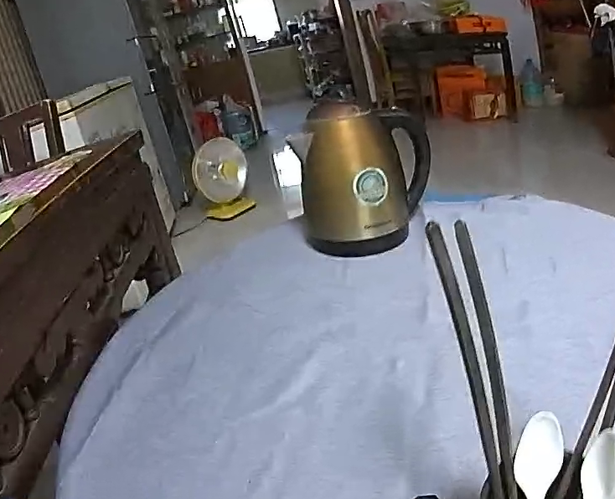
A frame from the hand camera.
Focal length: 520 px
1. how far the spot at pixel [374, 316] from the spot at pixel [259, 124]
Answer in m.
4.105 meters
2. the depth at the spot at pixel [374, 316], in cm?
58.1 centimeters
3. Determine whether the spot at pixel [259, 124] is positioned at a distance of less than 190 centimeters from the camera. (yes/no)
no
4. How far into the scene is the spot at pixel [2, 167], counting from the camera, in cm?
137.4 centimeters
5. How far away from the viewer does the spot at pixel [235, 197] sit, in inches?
106.0 inches
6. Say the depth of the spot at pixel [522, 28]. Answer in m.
4.312 meters
